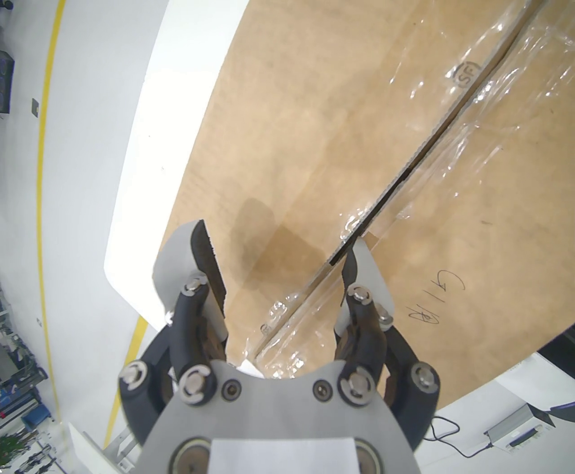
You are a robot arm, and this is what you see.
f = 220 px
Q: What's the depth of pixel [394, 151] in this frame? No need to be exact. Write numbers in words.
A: ten centimetres
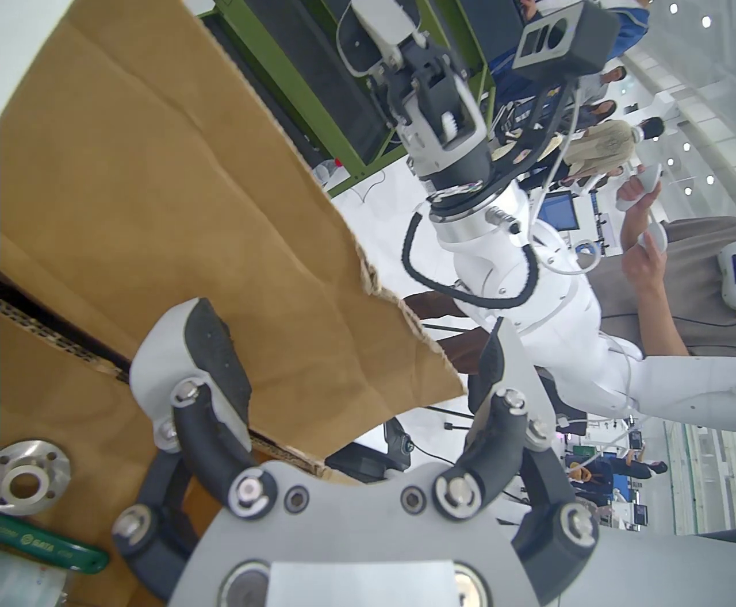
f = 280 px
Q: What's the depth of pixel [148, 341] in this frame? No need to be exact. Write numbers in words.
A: eight centimetres
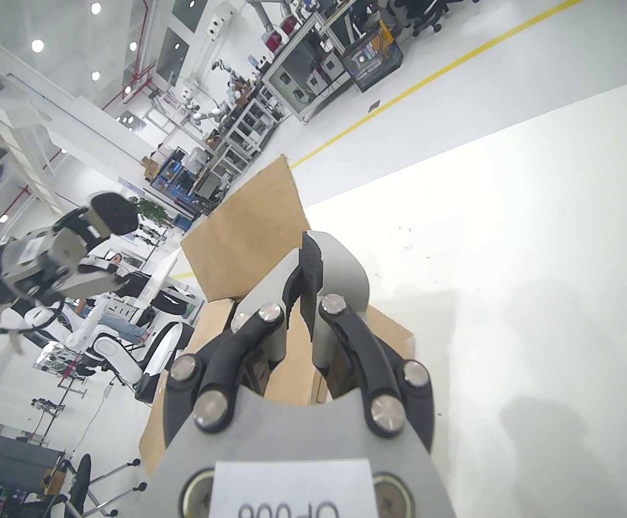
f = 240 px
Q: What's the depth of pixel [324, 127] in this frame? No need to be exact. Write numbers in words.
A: two hundred eighty-three centimetres
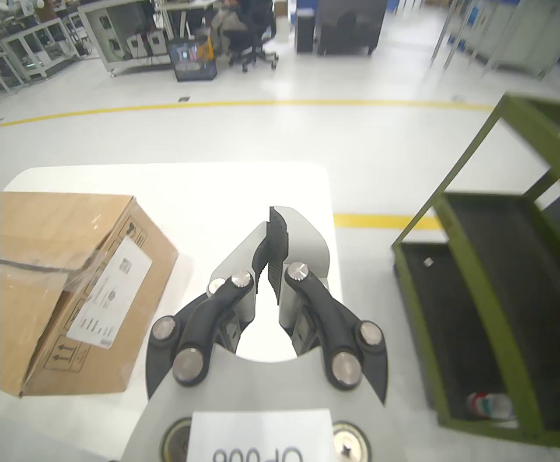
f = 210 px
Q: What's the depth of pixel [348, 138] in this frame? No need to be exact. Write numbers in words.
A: one hundred seventy-one centimetres
